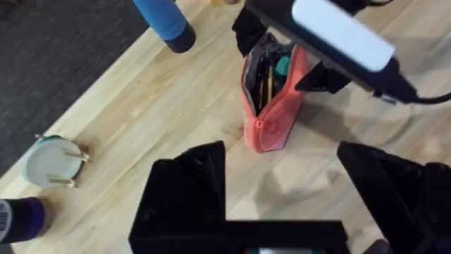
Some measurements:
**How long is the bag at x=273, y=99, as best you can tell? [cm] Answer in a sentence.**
That's around 22.4 cm.

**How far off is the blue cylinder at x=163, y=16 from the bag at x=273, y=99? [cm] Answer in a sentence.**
It comes to 28.6 cm.

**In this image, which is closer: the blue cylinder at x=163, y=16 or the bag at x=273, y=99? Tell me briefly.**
The bag, it seems.

